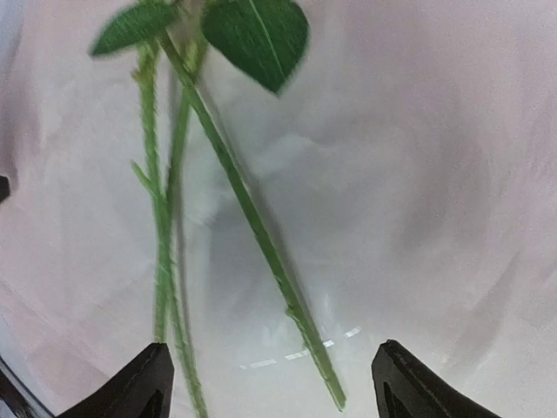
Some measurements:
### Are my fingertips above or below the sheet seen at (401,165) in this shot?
below

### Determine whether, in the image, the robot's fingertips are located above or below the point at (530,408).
above

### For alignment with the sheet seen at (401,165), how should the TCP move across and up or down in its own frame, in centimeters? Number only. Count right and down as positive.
[4.6, -5.6]

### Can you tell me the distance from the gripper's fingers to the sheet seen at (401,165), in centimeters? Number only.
8.2

